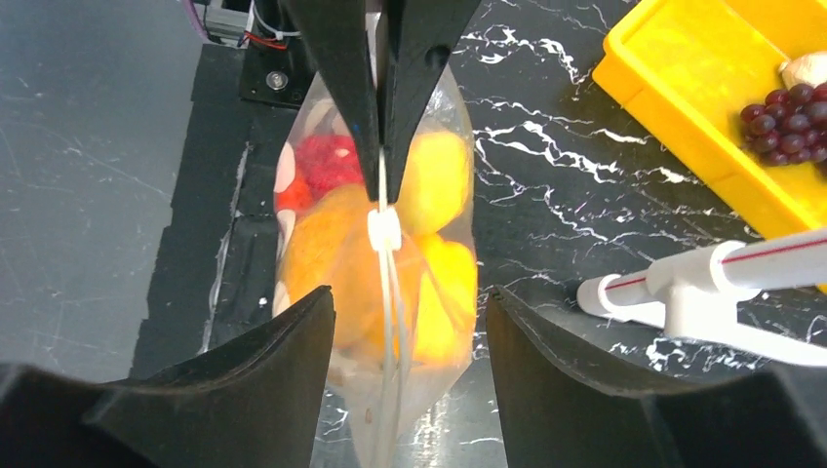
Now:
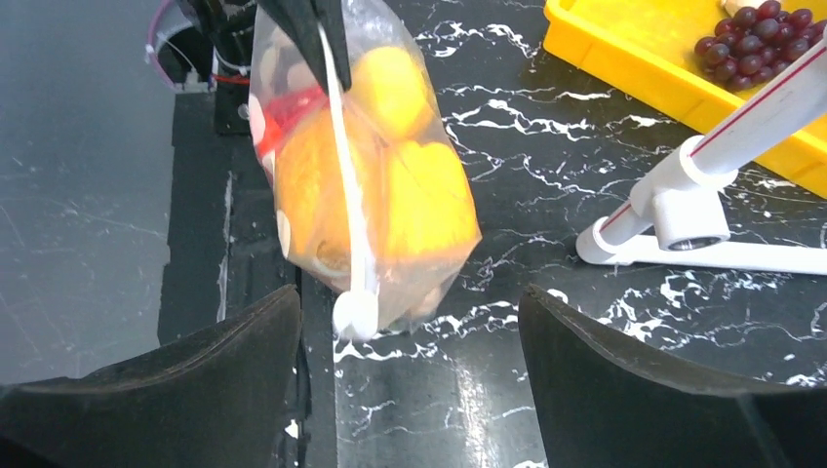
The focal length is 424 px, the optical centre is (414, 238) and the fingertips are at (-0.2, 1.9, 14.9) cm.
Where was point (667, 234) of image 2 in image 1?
[677, 328]
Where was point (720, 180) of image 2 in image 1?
[744, 294]
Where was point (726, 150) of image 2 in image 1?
[762, 273]
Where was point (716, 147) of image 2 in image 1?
[752, 266]
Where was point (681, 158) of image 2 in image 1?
[711, 262]
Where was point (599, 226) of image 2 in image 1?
[606, 284]
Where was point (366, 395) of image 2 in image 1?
[343, 398]
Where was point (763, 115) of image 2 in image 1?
[810, 258]
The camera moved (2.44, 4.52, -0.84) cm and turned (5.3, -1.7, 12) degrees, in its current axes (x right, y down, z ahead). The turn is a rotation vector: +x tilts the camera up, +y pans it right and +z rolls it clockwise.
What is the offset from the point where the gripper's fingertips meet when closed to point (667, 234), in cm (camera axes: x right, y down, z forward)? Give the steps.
In image 1: (677, 328)
Lens distortion: small
Without the rotation = (677, 328) rotated by (-5.3, 1.7, -12) degrees = (718, 311)
Parallax in y = 311 − 234 = 77 px
Pixels from centre = 311 − 238 = 73 px
Depth = (focal length × move down − pixels from centre × move ahead) ÷ parallax = (424 × 4.52 − 73 × (-0.84)) ÷ 77 = (1916.48 − (-61.32)) ÷ 77 = 1977.8 ÷ 77 = 25.7 cm
Right of the camera ≈ 15.5 cm
Down from the camera ≈ -0.2 cm
Offset = (right, down, depth) − fingertips = (15.5, -0.2, 25.7) − (-0.2, 1.9, 14.9) = (15.7, -2.1, 10.8) cm
Would closing now pinch that exact spot? no
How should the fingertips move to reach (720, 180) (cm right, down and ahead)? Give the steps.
In image 1: (744, 294)
Lens distortion: small
Without the rotation = (744, 294) rotated by (-5.3, 1.7, -12) degrees = (777, 262)
Parallax in y = 262 − 180 = 82 px
Pixels from centre = 262 − 238 = 24 px
Depth = (focal length × move down − pixels from centre × move ahead) ÷ parallax = (424 × 4.52 − 24 × (-0.84)) ÷ 82 = (1916.48 − (-20.16)) ÷ 82 = 1936.64 ÷ 82 = 23.6 cm
Right of the camera ≈ 17.2 cm
Down from the camera ≈ -3.3 cm
Offset = (right, down, depth) − fingertips = (17.2, -3.3, 23.6) − (-0.2, 1.9, 14.9) = (17.4, -5.2, 8.7) cm
Would closing now pinch that exact spot? no
